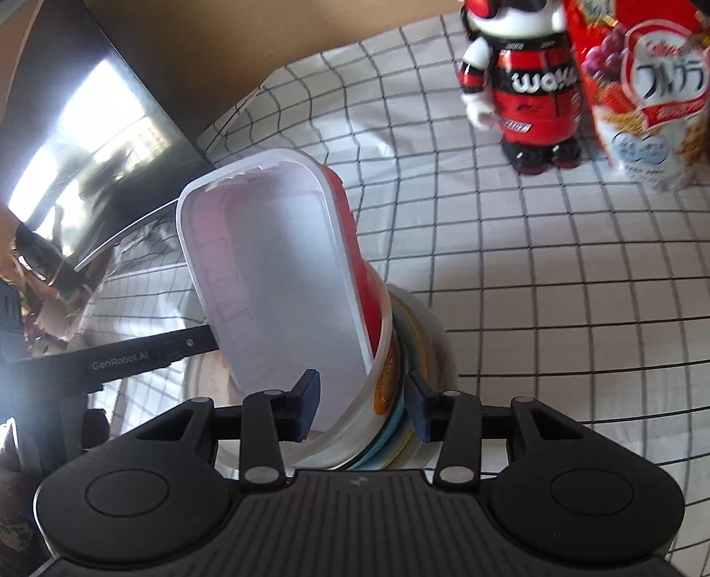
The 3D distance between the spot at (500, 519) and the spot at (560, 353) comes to 20.6 cm.
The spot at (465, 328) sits 25.4 cm from the camera.
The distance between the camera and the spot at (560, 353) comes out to 20.9 cm.
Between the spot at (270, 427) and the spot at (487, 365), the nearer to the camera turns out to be the spot at (270, 427).
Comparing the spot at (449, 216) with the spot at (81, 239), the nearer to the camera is the spot at (449, 216).
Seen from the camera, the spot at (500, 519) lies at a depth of 4.3 cm.
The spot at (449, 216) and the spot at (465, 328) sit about 12.7 cm from each other.
